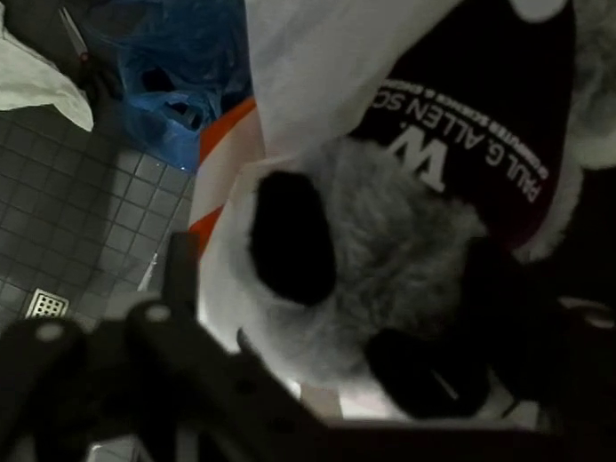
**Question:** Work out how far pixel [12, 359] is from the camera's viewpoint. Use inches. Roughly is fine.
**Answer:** 4 inches

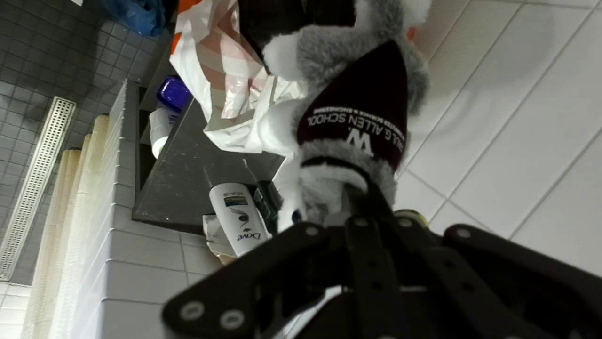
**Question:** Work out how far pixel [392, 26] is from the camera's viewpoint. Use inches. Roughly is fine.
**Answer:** 7 inches

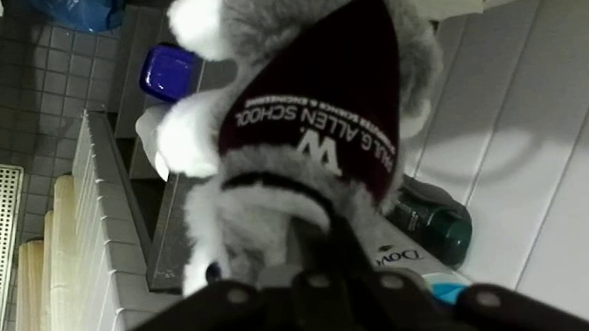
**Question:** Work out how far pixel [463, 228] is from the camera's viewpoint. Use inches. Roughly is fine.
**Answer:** 18 inches

